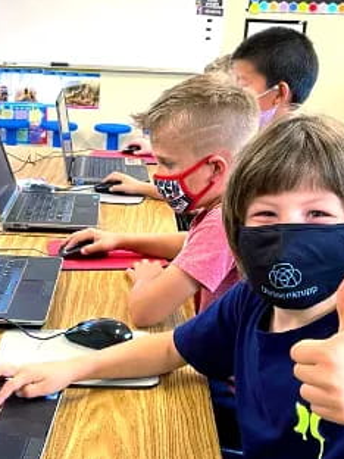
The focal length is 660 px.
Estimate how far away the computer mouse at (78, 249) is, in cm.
174.4
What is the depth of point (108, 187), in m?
2.461
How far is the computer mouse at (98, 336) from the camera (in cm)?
123.2
